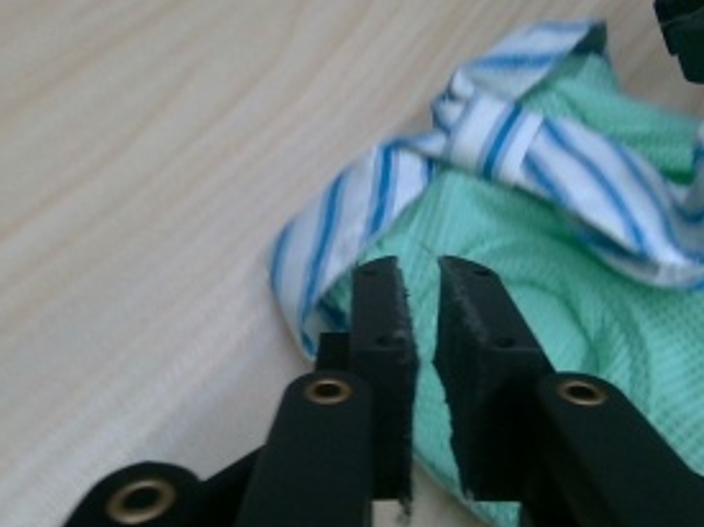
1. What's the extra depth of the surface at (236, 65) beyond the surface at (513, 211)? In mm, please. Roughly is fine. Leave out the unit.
37
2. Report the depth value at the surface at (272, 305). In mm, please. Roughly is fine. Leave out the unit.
153
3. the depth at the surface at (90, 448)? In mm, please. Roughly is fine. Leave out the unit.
132
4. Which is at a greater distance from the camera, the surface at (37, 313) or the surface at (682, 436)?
surface at (37, 313)
